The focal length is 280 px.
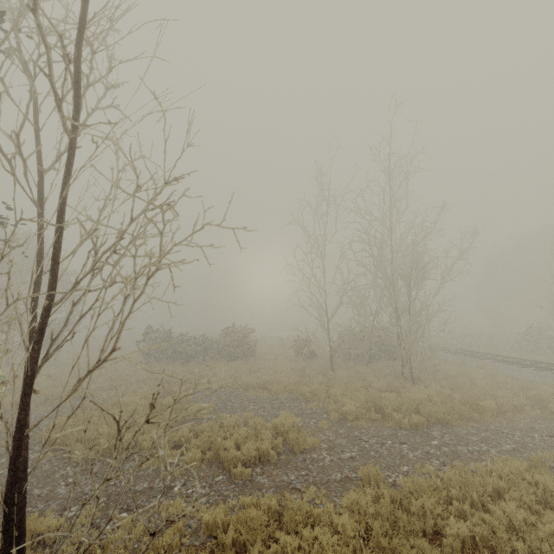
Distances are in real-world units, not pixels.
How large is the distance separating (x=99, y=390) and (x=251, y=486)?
14353 millimetres

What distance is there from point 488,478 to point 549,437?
489 cm

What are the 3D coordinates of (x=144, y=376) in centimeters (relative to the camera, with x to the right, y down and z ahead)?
(-920, 697, 1931)

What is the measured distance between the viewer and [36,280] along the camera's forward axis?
175 inches

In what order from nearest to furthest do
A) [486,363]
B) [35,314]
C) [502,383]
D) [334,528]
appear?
[35,314]
[334,528]
[502,383]
[486,363]

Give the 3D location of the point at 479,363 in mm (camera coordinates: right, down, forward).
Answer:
(13328, 5737, 18266)

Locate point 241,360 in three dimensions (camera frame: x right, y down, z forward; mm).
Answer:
(-3069, 7313, 24250)

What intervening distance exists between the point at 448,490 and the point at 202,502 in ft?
18.3

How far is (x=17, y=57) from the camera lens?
5.39 meters

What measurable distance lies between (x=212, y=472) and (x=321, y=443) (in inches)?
141

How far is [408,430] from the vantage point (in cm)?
994

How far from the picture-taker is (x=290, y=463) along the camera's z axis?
7.93 metres

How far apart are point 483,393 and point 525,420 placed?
162 centimetres

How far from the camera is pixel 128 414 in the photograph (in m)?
11.5

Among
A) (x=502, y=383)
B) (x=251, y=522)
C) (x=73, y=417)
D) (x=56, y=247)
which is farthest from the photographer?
(x=502, y=383)

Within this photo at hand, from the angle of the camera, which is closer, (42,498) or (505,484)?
(505,484)

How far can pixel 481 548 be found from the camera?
188 inches

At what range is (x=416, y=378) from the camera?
1557 centimetres

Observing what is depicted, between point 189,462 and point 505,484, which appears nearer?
point 505,484

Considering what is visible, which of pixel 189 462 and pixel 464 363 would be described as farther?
pixel 464 363

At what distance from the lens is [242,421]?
10531 mm

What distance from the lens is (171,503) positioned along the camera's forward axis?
6.14 metres
